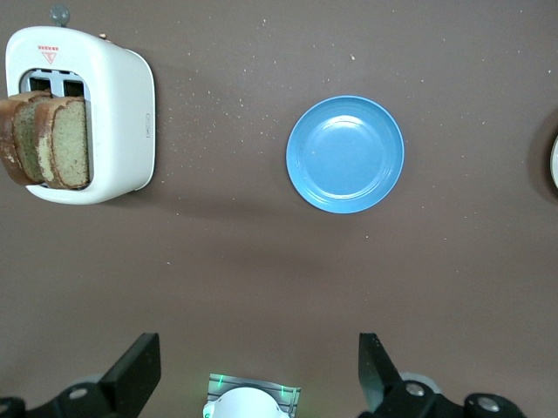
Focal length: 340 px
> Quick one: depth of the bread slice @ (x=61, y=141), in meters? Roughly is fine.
0.38 m
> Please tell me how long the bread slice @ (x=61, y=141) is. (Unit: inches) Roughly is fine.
4 in
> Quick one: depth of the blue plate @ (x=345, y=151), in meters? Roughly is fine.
0.58 m
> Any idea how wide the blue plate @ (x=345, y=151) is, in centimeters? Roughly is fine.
20 cm
